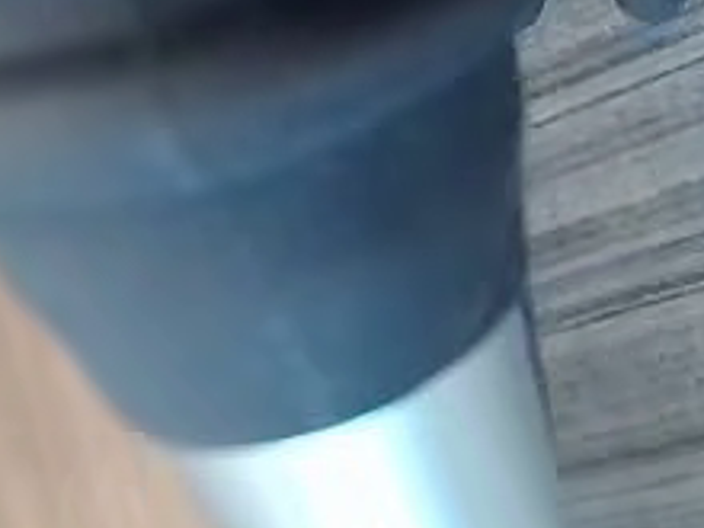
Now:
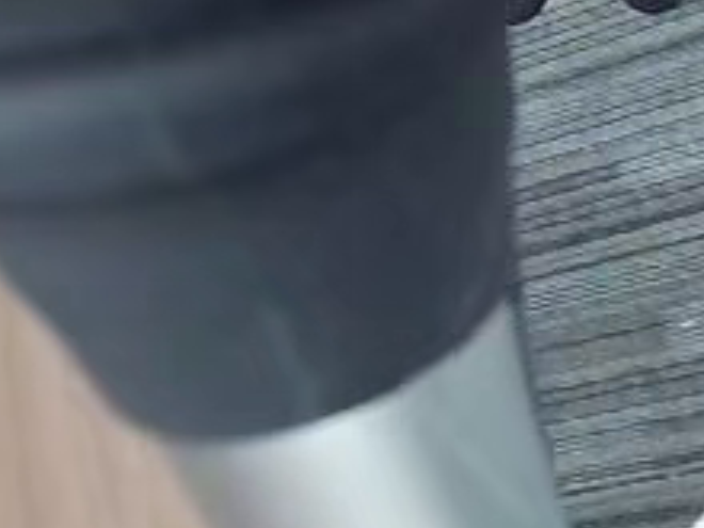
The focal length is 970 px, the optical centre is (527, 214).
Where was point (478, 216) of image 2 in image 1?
on the gripper
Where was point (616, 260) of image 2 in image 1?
hidden
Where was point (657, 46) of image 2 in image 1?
out of view
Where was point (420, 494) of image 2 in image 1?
moved
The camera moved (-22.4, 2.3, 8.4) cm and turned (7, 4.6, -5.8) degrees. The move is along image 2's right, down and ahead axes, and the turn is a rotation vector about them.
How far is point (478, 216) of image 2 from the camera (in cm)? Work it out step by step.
In image 1: it moves with the camera, so can't triangulate
Depth by eye ≈ 6.8 cm
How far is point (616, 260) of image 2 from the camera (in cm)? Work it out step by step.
In image 1: hidden, so can't triangulate
Depth by eye ≈ 61.8 cm
